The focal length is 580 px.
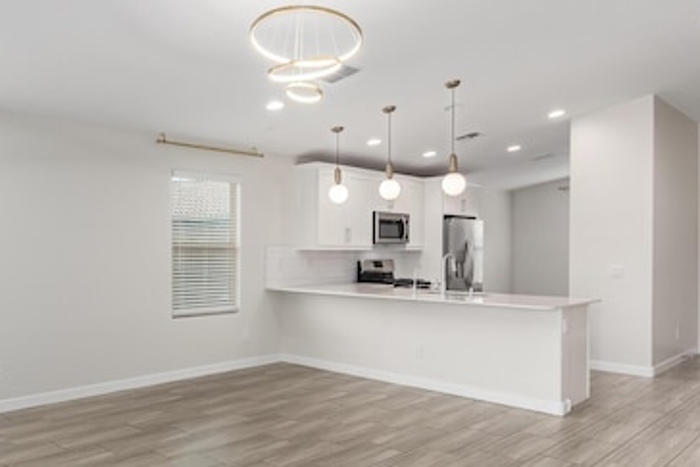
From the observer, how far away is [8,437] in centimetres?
379

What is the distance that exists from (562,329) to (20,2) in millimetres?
4510

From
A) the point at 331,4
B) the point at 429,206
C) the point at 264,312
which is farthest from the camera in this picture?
the point at 429,206

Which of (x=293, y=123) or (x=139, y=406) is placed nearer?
(x=139, y=406)

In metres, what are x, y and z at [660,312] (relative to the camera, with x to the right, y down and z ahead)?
(3.27, 0.87, 6.85)

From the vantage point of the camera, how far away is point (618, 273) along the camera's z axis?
269 inches

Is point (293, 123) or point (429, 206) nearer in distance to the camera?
point (293, 123)

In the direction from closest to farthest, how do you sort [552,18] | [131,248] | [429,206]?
[552,18] < [131,248] < [429,206]

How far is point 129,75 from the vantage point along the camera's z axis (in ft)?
13.4

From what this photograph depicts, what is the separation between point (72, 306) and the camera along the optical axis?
16.0 feet

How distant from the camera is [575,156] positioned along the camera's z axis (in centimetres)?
724

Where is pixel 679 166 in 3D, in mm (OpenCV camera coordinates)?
(3748, -764, 7486)

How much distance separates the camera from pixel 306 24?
3598mm

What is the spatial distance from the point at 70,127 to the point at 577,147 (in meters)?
5.57

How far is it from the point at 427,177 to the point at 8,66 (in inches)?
260

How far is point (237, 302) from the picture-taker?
6485 mm

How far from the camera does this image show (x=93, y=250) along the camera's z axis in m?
5.05

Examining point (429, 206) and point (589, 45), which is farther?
point (429, 206)

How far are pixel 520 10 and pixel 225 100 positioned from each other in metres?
2.35

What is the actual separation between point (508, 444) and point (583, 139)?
421 cm

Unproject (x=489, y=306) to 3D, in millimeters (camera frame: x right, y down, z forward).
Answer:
(1159, 638, 5227)

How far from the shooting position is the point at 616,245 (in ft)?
22.6

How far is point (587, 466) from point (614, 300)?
3381mm
